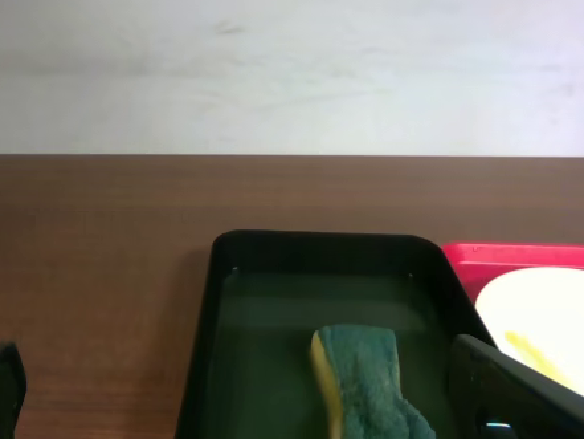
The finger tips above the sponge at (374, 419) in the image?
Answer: Yes.
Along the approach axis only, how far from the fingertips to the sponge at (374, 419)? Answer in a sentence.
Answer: The remaining forward travel before the fingers are even with the sponge at (374, 419) is 87 millimeters.
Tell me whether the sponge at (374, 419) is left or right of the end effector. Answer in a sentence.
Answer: With the gripper as reference, the sponge at (374, 419) sits to the right.
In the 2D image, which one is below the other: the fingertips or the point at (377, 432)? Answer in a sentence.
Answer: The point at (377, 432) appears below the fingertips in the 2D image.
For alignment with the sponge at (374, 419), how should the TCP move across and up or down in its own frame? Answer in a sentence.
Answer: Aligning the claw with the sponge at (374, 419) in the tool frame takes 74 millimeters to the right and 131 millimeters down.
